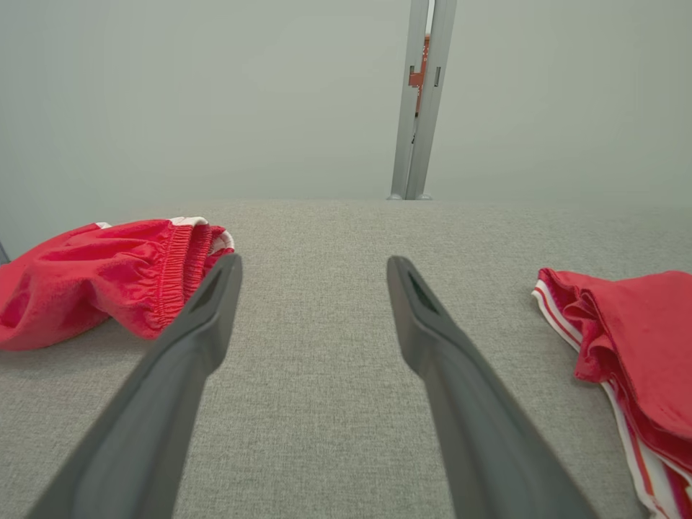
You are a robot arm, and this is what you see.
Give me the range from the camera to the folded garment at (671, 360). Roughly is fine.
22 cm
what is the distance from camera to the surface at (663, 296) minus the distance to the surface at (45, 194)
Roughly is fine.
-47 cm
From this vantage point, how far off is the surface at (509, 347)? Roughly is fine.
26 cm
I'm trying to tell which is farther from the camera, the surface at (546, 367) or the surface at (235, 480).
The surface at (546, 367)
